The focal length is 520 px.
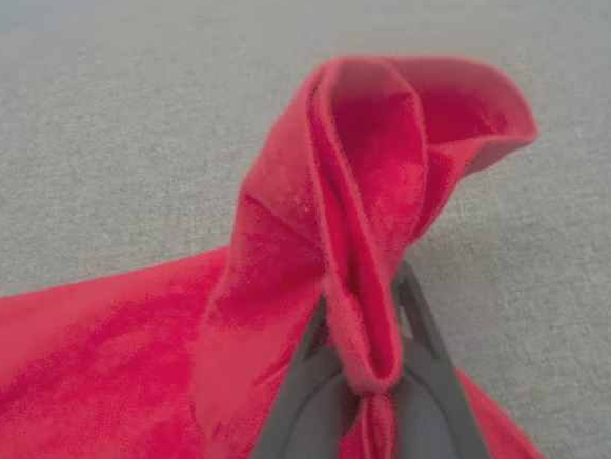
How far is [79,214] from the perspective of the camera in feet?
0.78

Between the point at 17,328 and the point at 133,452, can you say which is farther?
the point at 17,328

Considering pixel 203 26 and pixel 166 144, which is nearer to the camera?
pixel 166 144

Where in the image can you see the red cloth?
(364,212)

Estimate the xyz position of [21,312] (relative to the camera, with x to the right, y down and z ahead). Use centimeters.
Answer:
(-10.4, 3.0, 20.1)

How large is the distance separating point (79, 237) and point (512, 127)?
0.18m

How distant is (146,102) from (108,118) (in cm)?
2.0

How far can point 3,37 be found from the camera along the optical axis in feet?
1.29

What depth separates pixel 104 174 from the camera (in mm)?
251

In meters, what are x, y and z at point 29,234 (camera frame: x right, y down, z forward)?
(-0.119, 0.002, 0.239)

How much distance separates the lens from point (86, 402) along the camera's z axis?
6.80 inches

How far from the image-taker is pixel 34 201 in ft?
0.83

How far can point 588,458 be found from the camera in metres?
0.14

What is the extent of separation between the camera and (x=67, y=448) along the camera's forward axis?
0.541ft

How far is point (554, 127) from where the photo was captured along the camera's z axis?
7.96 inches

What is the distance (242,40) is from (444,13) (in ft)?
0.37

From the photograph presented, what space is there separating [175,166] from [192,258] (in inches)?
2.43

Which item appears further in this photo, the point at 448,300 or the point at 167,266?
the point at 167,266
